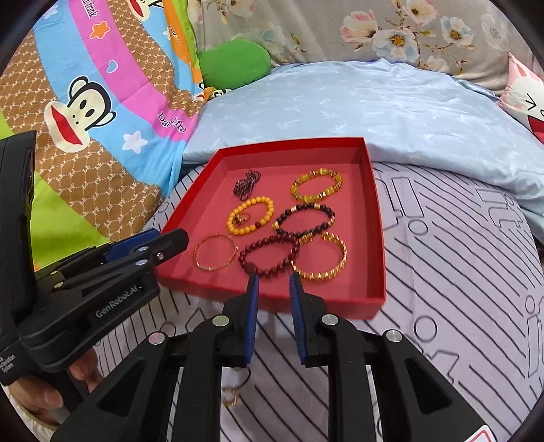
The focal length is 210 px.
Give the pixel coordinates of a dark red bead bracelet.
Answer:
(269, 253)

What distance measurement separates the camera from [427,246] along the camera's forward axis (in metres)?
0.186

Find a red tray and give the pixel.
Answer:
[377, 238]

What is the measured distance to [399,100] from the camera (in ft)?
1.232

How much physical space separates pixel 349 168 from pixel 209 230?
22.5 centimetres

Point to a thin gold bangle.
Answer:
(215, 252)

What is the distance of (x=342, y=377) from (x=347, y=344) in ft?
0.051

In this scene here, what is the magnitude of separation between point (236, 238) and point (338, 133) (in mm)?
237

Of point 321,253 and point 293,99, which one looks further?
point 293,99

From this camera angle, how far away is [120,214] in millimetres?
351

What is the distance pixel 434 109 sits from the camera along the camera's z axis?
1.079 ft

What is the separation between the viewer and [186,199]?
0.274 m

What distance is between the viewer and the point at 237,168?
364mm

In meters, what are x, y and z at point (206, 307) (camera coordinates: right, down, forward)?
(-0.072, 0.086, 0.210)

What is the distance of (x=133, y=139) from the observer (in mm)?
373

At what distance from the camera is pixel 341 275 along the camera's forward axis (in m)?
0.197

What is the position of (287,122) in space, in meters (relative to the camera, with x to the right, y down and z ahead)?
(0.028, -0.207, 0.376)

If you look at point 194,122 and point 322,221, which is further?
point 194,122

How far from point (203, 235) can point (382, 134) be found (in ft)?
1.048

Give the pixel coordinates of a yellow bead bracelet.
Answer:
(251, 216)

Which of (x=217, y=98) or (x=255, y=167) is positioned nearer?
(x=255, y=167)
